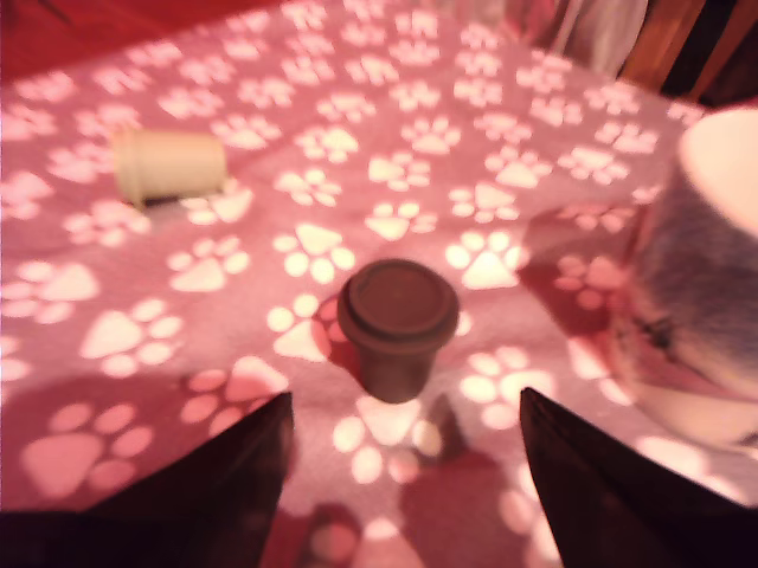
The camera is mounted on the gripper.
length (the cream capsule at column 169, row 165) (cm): 4.5
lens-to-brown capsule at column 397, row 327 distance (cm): 14.5
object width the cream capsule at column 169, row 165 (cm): 2.9
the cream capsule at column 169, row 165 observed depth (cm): 22.5
